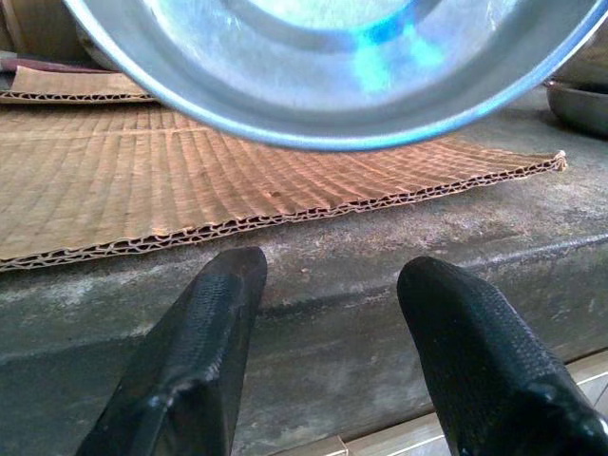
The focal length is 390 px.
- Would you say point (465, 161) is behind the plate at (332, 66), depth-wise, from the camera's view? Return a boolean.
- true
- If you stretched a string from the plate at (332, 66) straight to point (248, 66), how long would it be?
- 29 millimetres
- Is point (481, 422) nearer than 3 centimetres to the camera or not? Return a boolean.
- false
